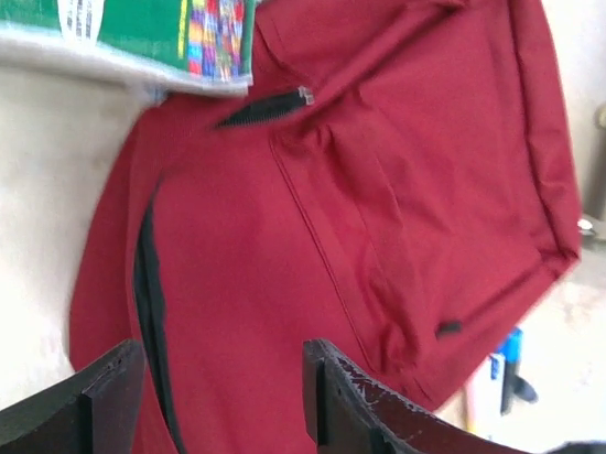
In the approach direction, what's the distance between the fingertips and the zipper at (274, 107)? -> 0.159 m
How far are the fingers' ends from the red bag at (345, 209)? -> 0.205 m
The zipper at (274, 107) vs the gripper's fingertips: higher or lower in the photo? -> Higher
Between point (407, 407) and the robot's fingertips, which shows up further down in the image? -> Point (407, 407)
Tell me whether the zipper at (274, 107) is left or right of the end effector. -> Right
